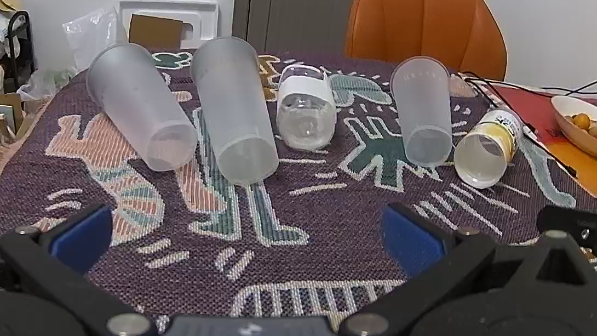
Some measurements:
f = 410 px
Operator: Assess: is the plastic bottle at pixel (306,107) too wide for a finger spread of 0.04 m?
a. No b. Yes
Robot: b.
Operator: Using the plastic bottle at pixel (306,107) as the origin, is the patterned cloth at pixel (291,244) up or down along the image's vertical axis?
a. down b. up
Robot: a.
